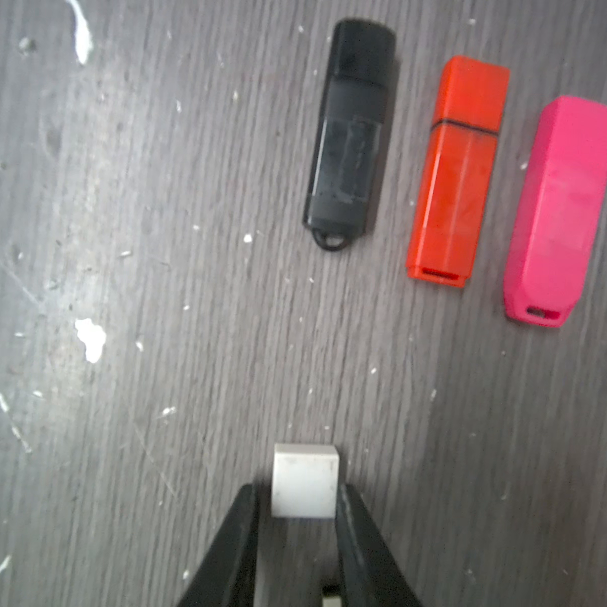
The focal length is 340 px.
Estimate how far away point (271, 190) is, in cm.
9.4
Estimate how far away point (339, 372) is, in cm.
9.7
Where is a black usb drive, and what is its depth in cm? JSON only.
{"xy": [354, 117], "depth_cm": 8.7}
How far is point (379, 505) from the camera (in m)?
0.100
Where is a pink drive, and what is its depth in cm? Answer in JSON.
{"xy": [563, 194], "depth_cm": 9.2}
